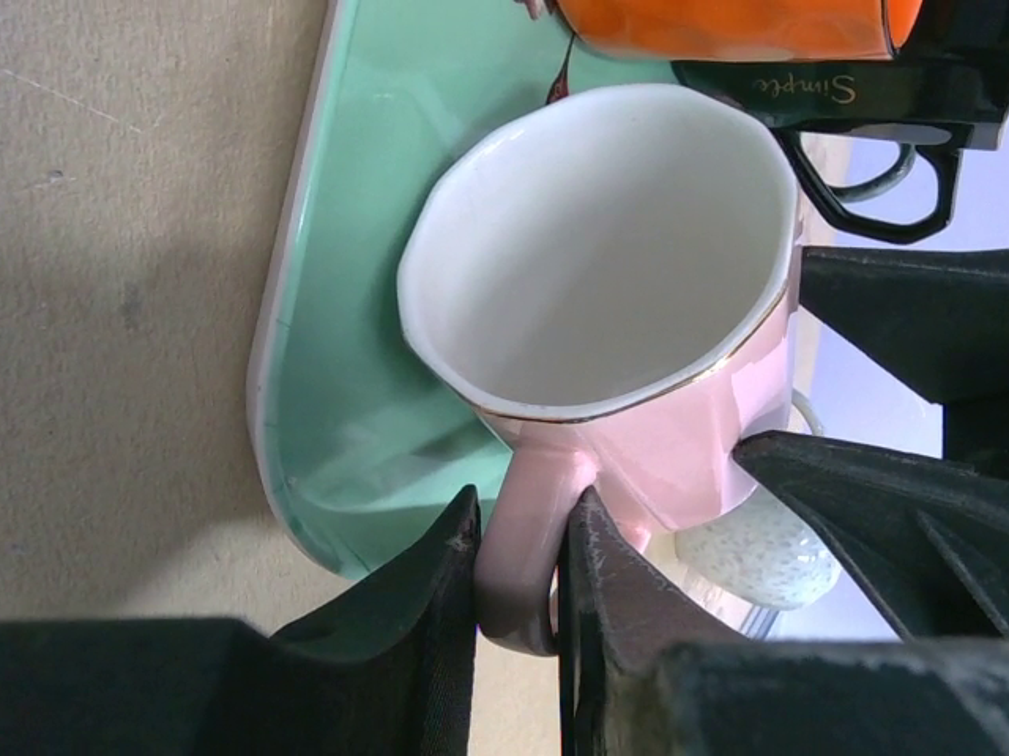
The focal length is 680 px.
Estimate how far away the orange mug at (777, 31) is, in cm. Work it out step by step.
Real size ≈ 8.6 cm
Endpoints: (576, 31), (910, 31)
Size in the image = 910 - 576 = 334 px
Distance = focal length * real size / size in the image = 680 * 8.6 / 334 = 17.5 cm
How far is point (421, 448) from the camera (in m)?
0.177
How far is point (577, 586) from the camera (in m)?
0.094
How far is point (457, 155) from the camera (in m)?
0.166
